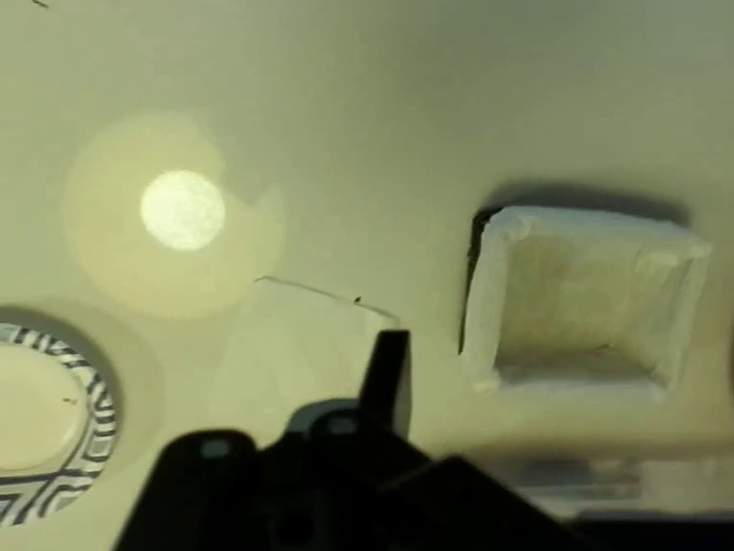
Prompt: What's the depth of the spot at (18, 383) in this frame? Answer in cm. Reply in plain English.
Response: The spot at (18, 383) sits about 55.0 cm away.

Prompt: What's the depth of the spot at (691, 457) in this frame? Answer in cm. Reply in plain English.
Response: The spot at (691, 457) sits about 67.1 cm away.

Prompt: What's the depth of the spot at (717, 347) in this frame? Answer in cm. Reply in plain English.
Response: The spot at (717, 347) sits about 64.6 cm away.

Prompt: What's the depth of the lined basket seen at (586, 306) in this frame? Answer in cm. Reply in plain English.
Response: The lined basket seen at (586, 306) sits about 60.7 cm away.

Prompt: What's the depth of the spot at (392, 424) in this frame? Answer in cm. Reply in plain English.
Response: The spot at (392, 424) sits about 12.7 cm away.

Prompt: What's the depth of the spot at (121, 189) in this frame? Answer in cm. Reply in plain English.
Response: The spot at (121, 189) sits about 53.5 cm away.

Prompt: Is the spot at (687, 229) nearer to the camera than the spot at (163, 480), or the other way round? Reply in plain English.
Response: The spot at (163, 480) is closer.

